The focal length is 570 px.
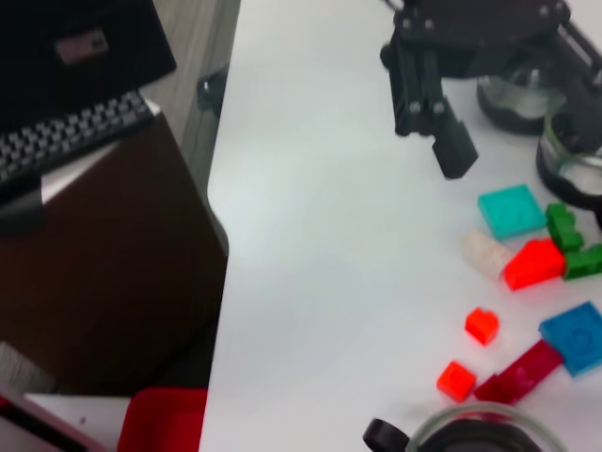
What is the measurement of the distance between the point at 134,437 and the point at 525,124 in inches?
26.98

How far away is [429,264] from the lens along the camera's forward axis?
0.360 m

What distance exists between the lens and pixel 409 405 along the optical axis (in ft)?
1.019

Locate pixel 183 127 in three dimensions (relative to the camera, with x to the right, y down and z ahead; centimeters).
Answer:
(-32.1, -26.5, 149.2)

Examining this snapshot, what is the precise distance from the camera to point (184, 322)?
1.095m

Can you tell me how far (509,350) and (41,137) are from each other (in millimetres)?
654

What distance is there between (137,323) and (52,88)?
479 mm

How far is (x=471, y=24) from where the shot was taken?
0.272m

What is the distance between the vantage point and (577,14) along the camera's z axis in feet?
1.571

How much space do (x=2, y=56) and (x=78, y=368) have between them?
21.77 inches

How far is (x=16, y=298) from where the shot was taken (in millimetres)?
772

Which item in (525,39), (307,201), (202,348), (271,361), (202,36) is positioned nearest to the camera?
(525,39)

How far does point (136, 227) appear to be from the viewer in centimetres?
85.7

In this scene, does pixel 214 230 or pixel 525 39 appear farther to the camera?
pixel 214 230

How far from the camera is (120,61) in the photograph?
2.099 feet

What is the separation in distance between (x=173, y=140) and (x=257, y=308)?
0.522 metres

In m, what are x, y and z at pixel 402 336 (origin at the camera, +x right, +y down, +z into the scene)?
(0.056, 0.063, 0.334)

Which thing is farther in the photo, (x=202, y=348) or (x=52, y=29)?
(x=202, y=348)

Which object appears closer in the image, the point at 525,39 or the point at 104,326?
the point at 525,39

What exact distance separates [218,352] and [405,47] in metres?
0.202

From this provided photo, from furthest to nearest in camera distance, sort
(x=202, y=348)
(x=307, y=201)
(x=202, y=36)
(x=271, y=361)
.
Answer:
1. (x=202, y=36)
2. (x=202, y=348)
3. (x=307, y=201)
4. (x=271, y=361)

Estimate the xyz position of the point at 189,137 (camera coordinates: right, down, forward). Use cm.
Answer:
(-30.1, -23.4, 146.5)

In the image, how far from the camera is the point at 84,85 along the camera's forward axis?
0.647 metres
